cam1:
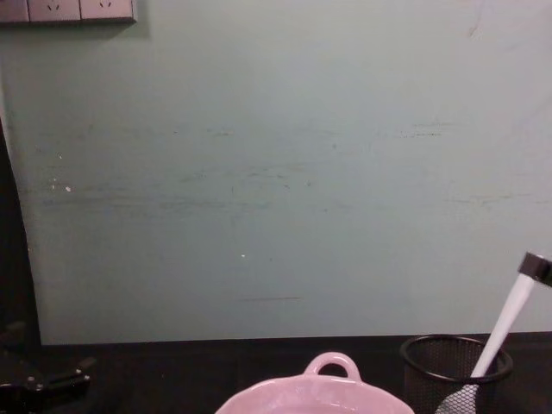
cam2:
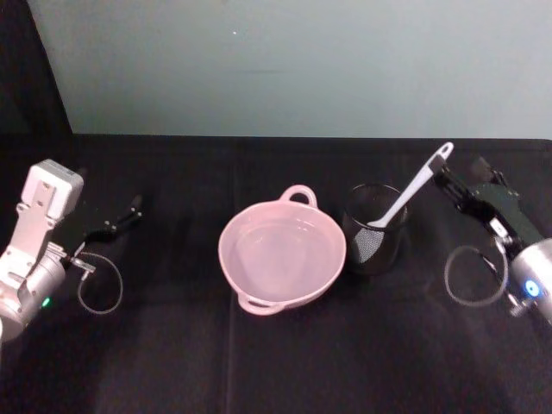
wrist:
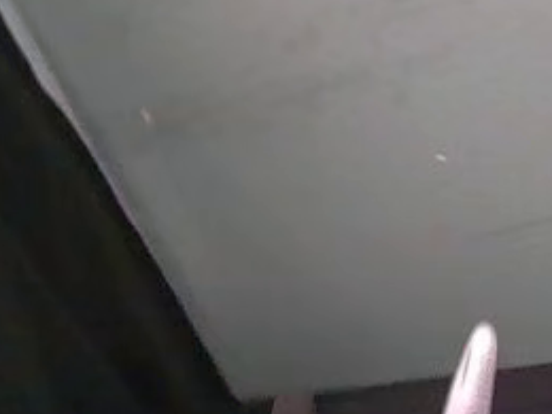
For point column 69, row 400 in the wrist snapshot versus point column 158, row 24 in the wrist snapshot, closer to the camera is point column 158, row 24 in the wrist snapshot.
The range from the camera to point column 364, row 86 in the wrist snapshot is 32.0 in.
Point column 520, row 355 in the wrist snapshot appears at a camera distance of 34.4 in.
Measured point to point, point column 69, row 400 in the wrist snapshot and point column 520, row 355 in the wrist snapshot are 20.8 in apart.
